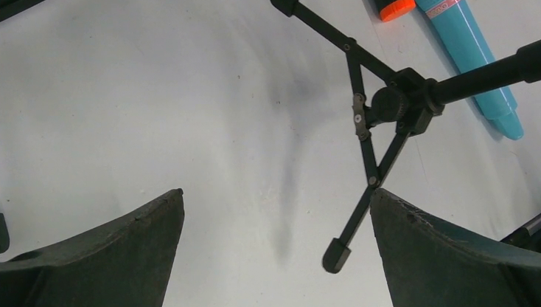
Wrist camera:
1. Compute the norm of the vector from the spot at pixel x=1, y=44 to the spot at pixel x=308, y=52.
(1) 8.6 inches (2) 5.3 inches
(1)
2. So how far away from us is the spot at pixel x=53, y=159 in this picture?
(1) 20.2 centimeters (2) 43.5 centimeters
(1)
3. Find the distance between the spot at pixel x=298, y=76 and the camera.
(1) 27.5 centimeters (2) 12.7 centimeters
(1)
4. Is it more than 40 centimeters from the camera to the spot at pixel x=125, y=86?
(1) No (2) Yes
(1)
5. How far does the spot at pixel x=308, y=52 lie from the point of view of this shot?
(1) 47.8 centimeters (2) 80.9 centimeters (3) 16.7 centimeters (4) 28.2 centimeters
(4)
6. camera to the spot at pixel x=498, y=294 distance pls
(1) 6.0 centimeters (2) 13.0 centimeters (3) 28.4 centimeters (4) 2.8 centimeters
(1)
